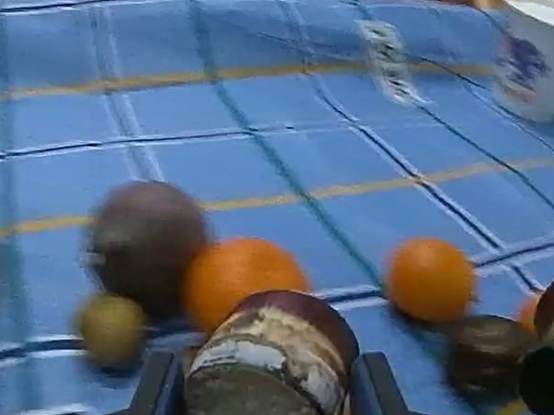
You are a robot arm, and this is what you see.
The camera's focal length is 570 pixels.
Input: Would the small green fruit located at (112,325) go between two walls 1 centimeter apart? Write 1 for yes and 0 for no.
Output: 0
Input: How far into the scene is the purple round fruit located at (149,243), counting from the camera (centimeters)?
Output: Around 20.3 centimeters.
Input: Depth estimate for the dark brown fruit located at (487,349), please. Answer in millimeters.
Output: Depth: 193 millimeters.
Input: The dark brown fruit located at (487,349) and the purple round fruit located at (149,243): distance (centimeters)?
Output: That's roughly 12.9 centimeters.
